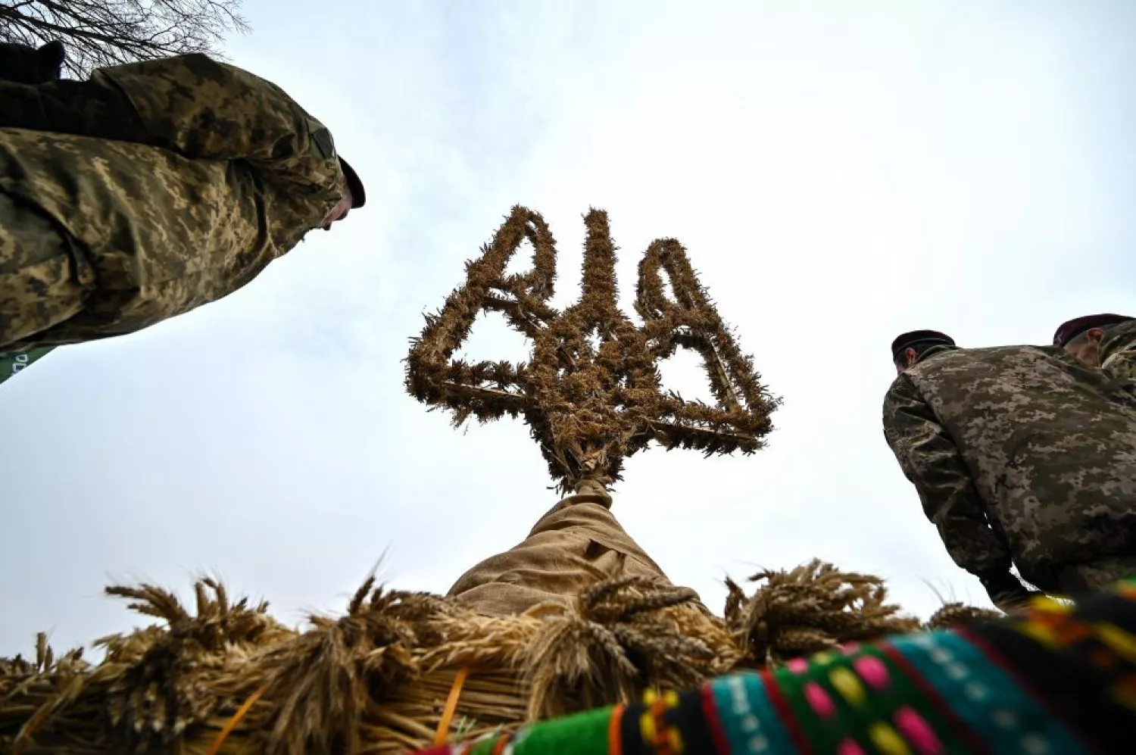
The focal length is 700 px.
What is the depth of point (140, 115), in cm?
145.9
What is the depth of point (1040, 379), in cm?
170.3
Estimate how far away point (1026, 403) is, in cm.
164.8
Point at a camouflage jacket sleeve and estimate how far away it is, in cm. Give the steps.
Location: (940, 482)
Endpoints: (893, 384), (990, 572)
Span in the image = √((990 - 893)² + (572 - 384)²) = 212 px
Physical span ≈ 52.0 cm
Distance = focal length · physical span / span in the image = 700 · 52.0 / 212 = 171.7 cm
